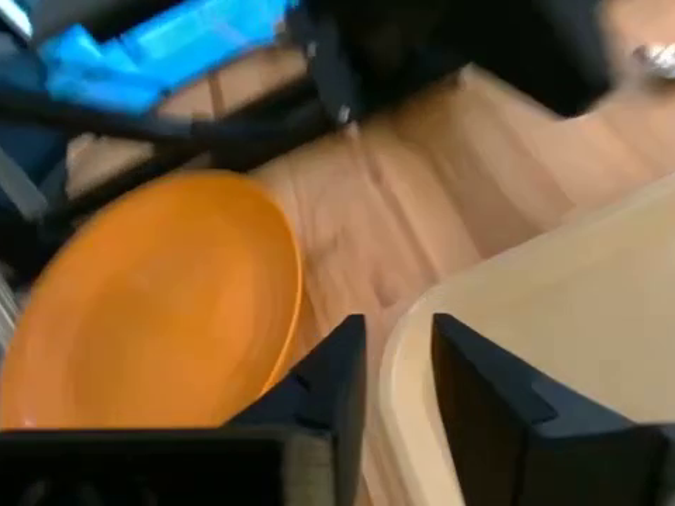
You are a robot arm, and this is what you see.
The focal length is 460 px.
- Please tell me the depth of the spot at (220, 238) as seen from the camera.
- Around 379 millimetres.
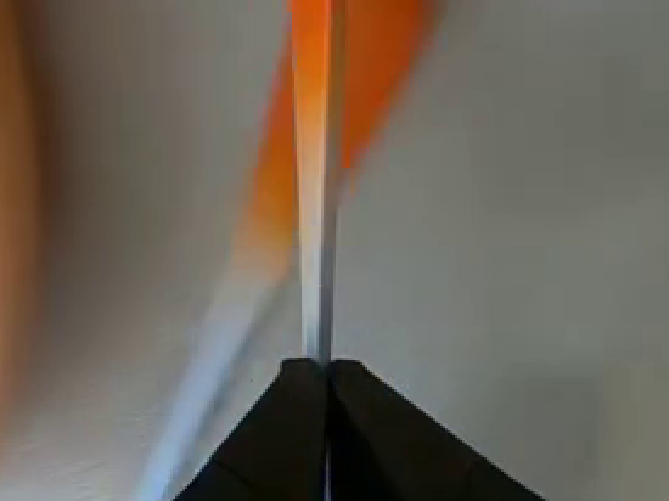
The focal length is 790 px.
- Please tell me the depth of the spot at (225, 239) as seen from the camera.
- Around 146 millimetres.
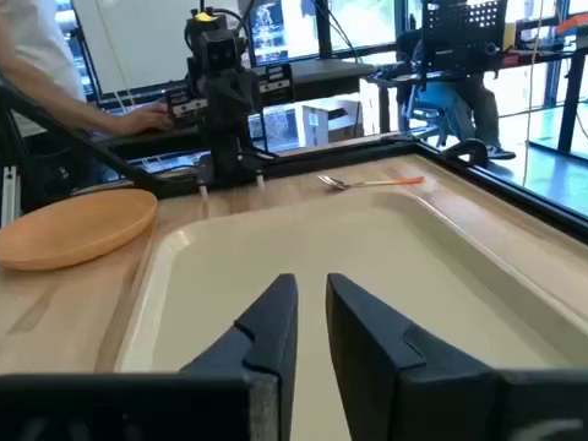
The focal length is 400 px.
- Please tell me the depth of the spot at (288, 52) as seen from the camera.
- Around 3416 millimetres.
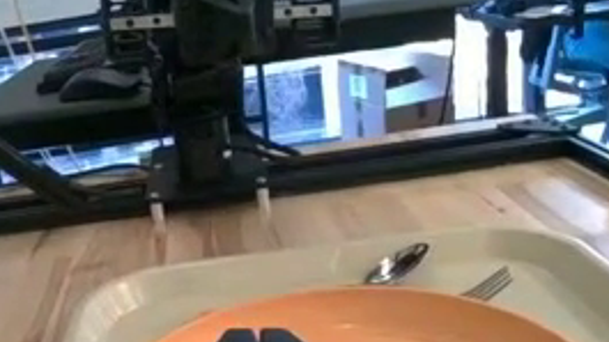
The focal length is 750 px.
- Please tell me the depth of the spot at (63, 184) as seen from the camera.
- Around 746 millimetres.
